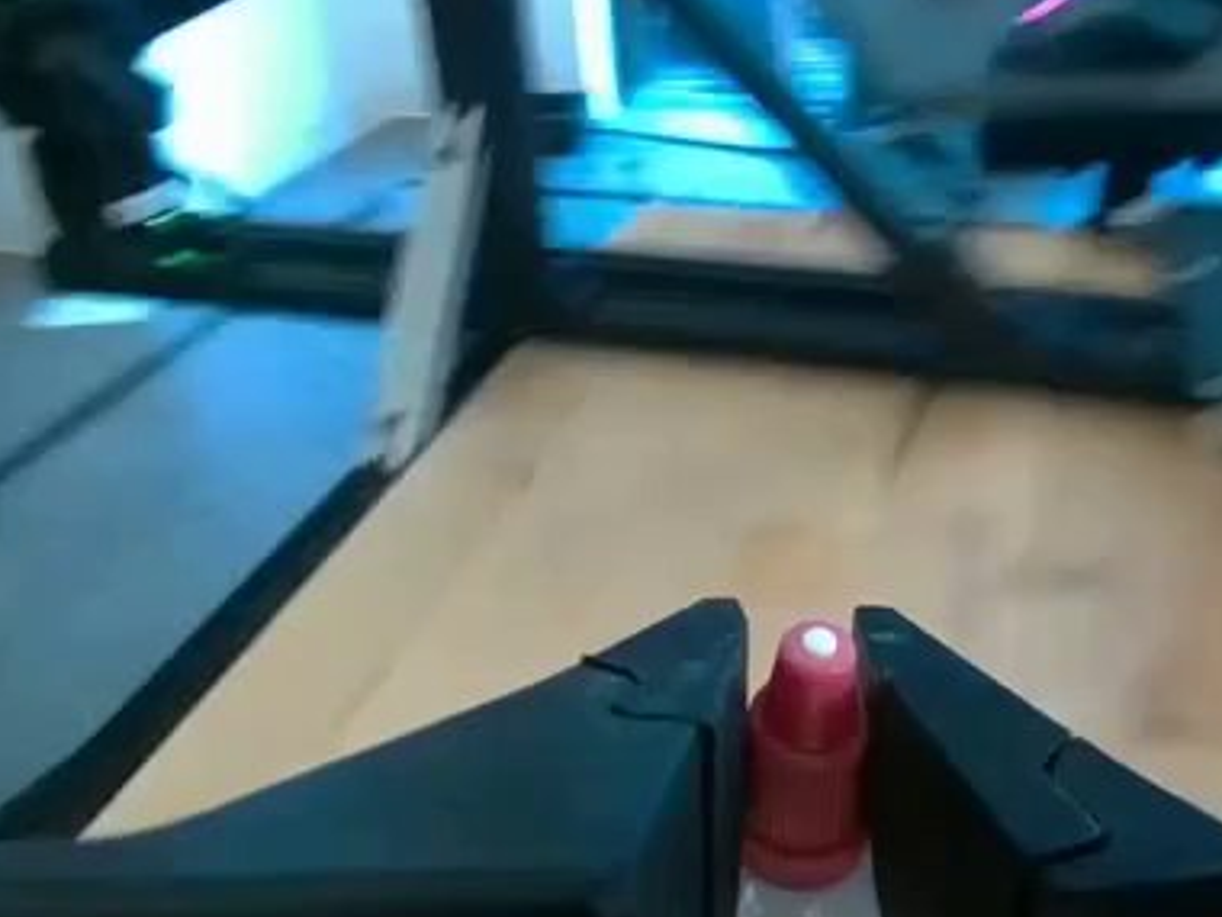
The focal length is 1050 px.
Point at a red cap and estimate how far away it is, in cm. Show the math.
Pixel: (805, 834)
Opposite edges: (803, 889), (815, 623)
Size in pixels = sqrt((815 - 803)^2 + (889 - 623)^2) = 266 px
Actual size: about 2.3 cm
Depth = focal length * actual size / size in pixels = 1050 * 2.3 / 266 = 9.1 cm
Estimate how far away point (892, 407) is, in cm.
43.6
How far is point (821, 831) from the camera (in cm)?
9.0
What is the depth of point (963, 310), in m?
0.44
